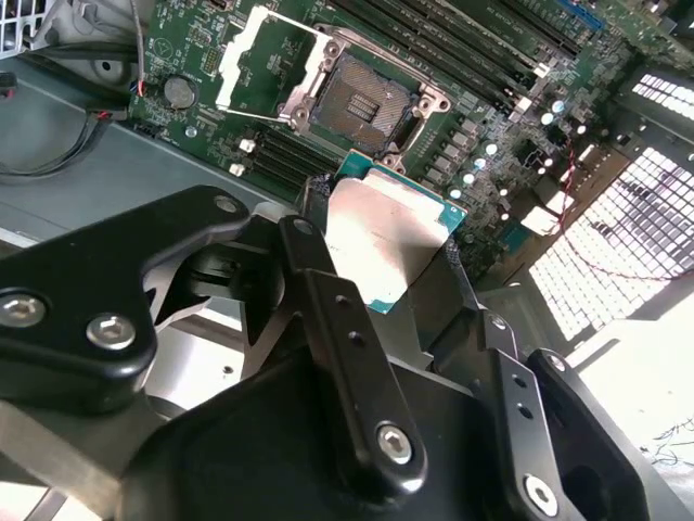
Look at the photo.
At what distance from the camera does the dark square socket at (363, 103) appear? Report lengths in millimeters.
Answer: Around 290 mm
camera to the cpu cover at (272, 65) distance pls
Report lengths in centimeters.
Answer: Around 28.0 cm
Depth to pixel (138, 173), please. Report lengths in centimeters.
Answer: Around 27.4 cm
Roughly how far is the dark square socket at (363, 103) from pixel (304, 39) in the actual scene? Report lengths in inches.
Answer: Around 2.2 in
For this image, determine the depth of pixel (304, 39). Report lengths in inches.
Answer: Around 10.7 in
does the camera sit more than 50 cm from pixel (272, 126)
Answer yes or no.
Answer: No
